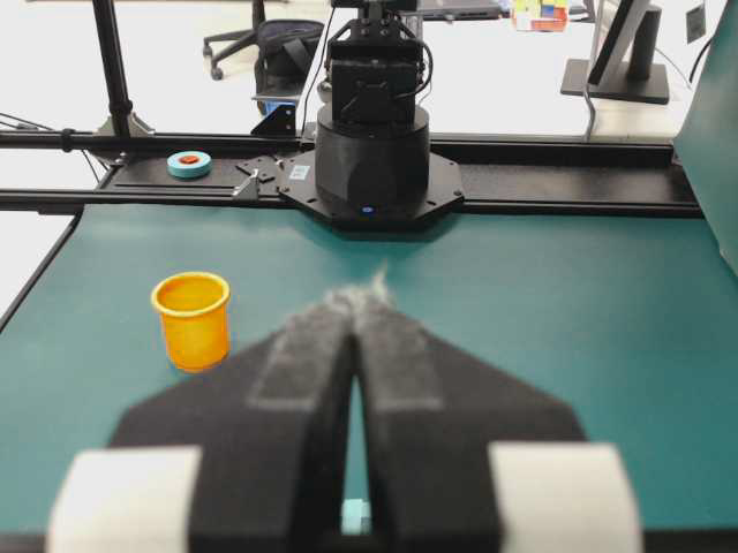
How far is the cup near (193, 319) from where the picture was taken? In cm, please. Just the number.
52.9
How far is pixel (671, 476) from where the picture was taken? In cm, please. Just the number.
46.9
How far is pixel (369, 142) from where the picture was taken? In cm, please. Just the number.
69.9
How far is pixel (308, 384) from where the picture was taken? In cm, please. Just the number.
10.2
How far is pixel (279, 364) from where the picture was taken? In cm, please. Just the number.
10.9
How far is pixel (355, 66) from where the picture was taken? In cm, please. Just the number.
65.4
